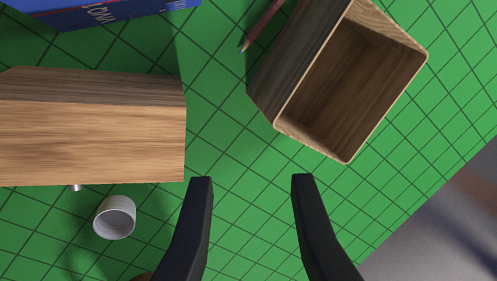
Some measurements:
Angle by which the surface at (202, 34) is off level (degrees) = 0
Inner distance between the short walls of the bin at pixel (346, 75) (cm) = 9.5
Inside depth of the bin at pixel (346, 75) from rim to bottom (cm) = 7.6
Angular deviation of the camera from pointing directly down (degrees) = 29
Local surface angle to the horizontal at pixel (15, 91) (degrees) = 90
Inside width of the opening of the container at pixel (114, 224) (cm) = 3.3
